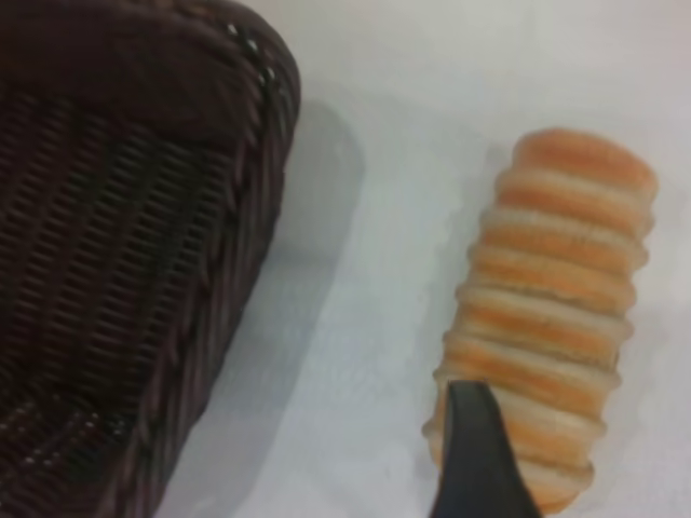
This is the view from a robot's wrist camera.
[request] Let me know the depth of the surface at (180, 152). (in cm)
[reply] Estimated at 30.7 centimeters.
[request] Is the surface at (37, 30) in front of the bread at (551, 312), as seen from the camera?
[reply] nope
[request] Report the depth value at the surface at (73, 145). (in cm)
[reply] Maybe 32.2 centimeters.
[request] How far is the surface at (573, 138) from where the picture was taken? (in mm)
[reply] Estimated at 246 millimeters.
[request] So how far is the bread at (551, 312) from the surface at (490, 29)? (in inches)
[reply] Approximately 5.5 inches.
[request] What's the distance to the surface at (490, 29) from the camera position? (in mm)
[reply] It's about 298 millimeters away.
